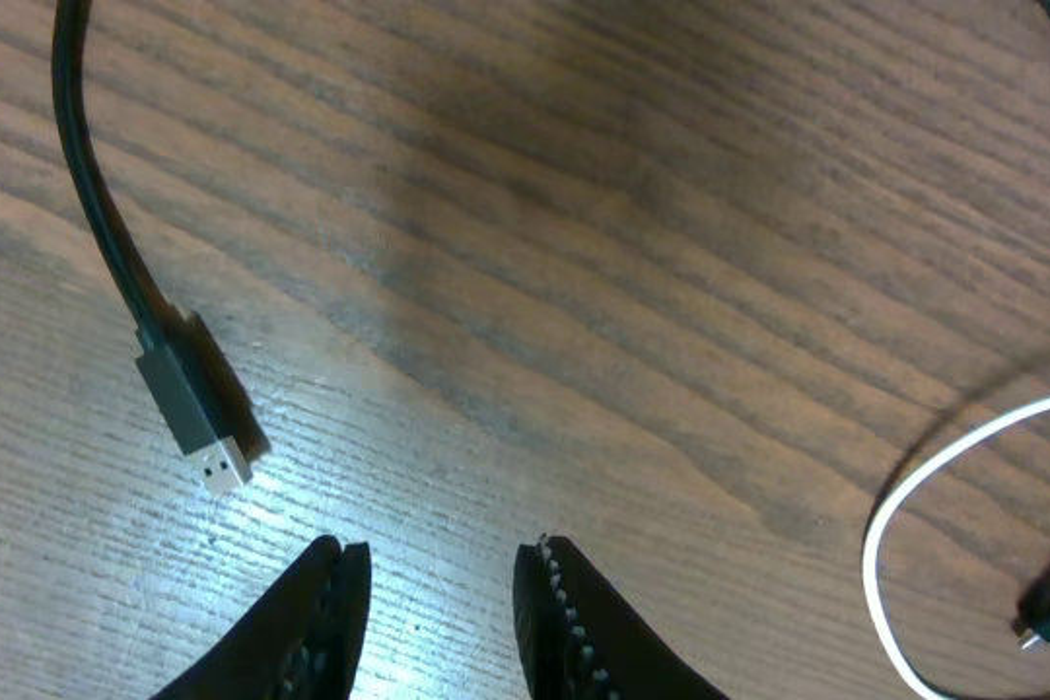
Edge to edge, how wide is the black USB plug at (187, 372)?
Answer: roughly 0.8 in
